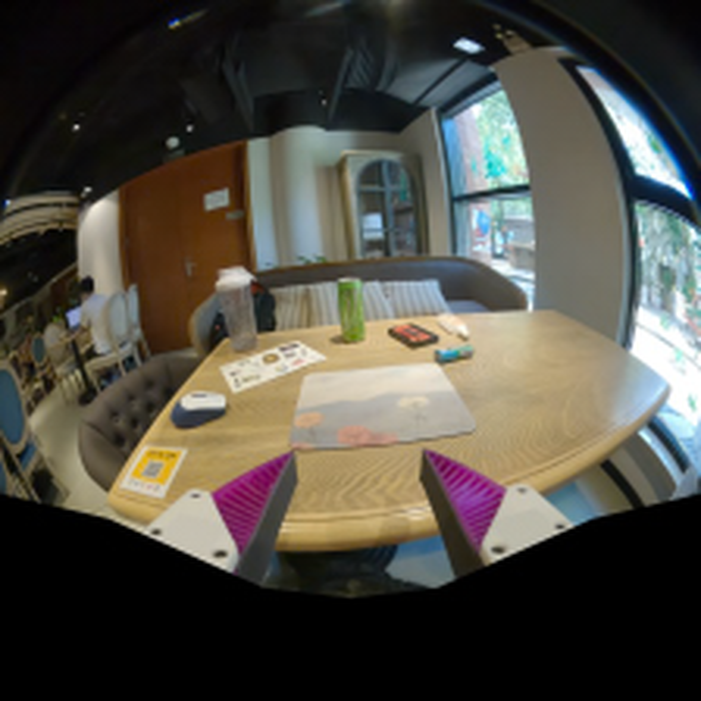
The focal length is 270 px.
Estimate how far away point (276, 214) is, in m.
2.760
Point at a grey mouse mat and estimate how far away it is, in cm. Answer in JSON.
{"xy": [383, 402], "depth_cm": 42.0}
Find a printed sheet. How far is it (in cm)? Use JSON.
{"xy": [270, 364], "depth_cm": 59.3}
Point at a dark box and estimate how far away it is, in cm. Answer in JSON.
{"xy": [414, 333], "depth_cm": 64.8}
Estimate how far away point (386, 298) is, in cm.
150.6
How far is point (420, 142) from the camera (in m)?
2.285
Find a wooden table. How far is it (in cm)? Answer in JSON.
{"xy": [533, 408], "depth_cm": 34.7}
